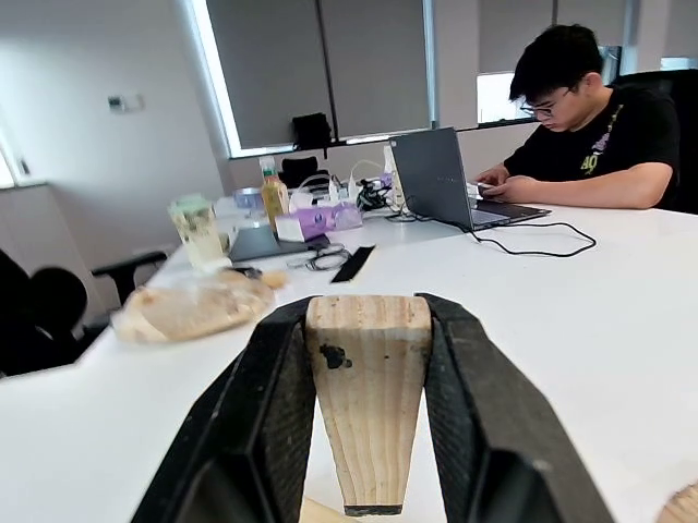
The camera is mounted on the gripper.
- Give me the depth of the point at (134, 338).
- Approx. 43.6 cm
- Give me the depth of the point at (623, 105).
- Approx. 89.8 cm
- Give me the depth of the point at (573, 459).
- Approx. 4.8 cm
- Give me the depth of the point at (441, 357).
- Approx. 7.2 cm
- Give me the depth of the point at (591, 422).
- Approx. 26.3 cm
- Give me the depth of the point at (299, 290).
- Approx. 56.9 cm
